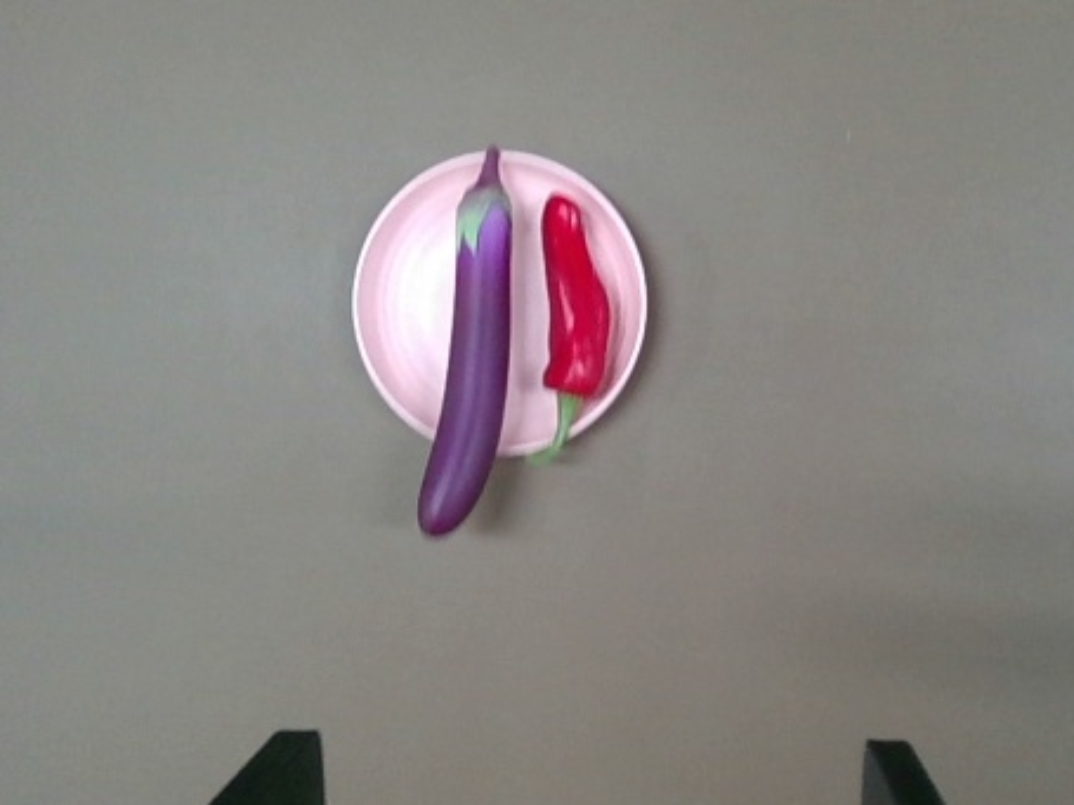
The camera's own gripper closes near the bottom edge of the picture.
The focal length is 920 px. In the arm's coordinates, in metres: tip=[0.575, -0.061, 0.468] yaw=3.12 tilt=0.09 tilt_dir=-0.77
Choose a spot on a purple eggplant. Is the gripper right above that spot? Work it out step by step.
Purple eggplant: at (468, 430)
Going straight down, the gripper lands at: (684, 518)
Error right in the picture ≈ -0.131 m
Error up in the picture ≈ 0.063 m
Picture right, in the arm's axes = (cos(yaw), sin(yaw)) = (cos(3.12), sin(3.12)) = (-1.000, 0.022)
Picture up, in the arm's axes = (-sin(yaw), cos(yaw)) = (-0.022, -1.000)
Move = error right × picture right + error up × picture up = -0.131 × (-1.000, 0.022) + 0.063 × (-0.022, -1.000) = (0.130, -0.066) m
Target = tip + move = (0.575, -0.061) + (0.130, -0.066) = (0.705, -0.127) m
Distance to move = √(0.130² + (-0.066)²) = 0.146 m
Lined up (within 0.02 m)? 0.146 ≥ 0.02, so no
